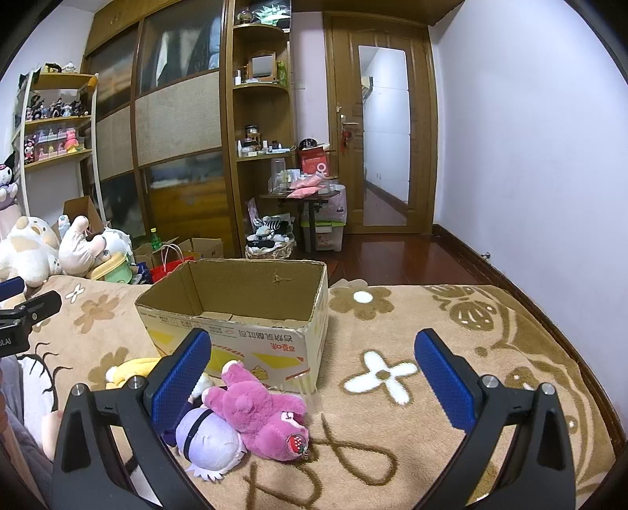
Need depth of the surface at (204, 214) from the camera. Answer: ~1.43 m
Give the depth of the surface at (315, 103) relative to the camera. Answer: ~1.58 m
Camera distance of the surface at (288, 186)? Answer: ~1.28 m
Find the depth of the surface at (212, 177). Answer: ~1.33 m
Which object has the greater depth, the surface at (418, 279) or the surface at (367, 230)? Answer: the surface at (367, 230)
